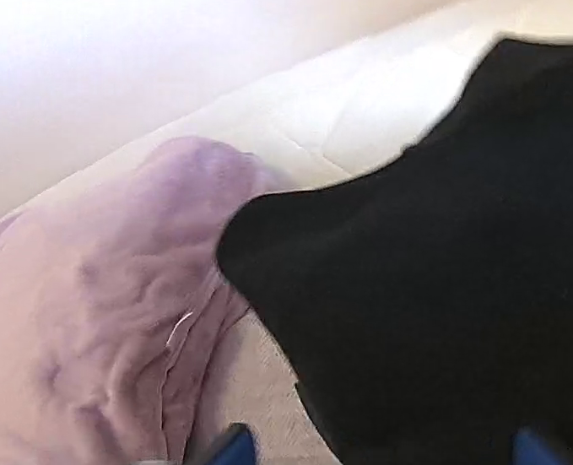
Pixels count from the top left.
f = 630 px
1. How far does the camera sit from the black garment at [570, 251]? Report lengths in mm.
176 mm.
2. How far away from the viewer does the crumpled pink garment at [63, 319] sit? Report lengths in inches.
21.2 in.
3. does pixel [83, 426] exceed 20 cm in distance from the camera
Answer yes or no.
Yes.
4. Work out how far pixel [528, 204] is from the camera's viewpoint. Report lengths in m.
0.200 m.
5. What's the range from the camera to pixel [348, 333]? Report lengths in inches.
8.3 in.
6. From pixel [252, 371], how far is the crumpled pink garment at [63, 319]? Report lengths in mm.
179 mm.
